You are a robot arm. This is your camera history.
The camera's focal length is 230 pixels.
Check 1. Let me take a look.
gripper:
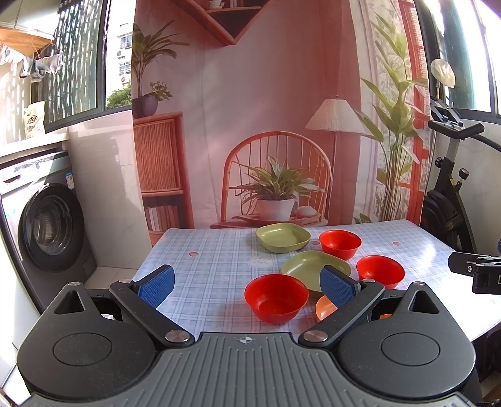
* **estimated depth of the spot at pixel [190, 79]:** 66.7 cm.
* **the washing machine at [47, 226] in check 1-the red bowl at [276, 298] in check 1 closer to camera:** The red bowl.
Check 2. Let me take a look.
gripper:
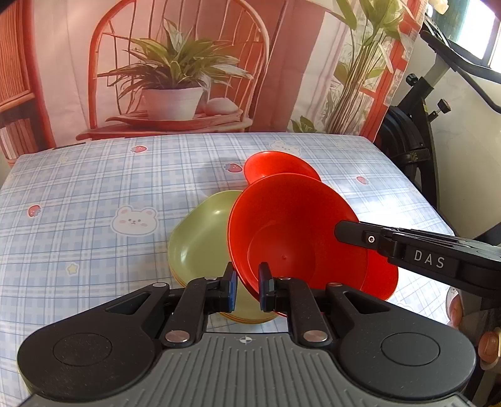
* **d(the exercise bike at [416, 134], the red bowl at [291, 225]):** 76.1 cm.
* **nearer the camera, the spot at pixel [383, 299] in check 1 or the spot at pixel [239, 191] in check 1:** The spot at pixel [383, 299] in check 1.
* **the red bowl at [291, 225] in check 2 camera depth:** 20.0 cm.
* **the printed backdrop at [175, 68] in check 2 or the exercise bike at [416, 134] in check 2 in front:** The printed backdrop.
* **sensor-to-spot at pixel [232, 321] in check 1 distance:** 38.6 cm.
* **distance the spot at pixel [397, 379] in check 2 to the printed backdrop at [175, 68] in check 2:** 52.3 cm.
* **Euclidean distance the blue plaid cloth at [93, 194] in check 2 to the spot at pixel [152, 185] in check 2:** 9.2 cm.
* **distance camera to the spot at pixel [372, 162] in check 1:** 77.3 cm.
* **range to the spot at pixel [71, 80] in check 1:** 109.8 cm.
